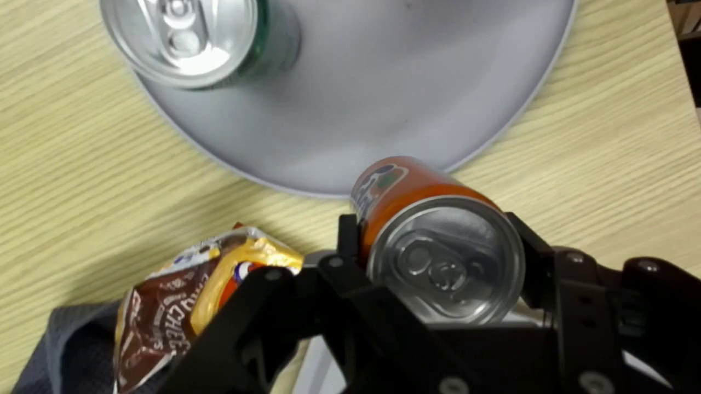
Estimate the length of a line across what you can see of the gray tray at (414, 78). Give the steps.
Actual size ≈ 22.8 cm
Edge pixels: (151, 98), (532, 98)
Size in pixels = 532 - 151 = 381 px
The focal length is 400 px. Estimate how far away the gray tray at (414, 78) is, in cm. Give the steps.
Depth = focal length · actual size / size in pixels = 400 · 22.8 / 381 = 23.9 cm
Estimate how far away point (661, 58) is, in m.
0.25
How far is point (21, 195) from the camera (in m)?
0.26
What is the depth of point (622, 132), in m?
0.26
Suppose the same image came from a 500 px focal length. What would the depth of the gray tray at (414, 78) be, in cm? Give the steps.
Depth = focal length · actual size / size in pixels = 500 · 22.8 / 381 = 29.9 cm
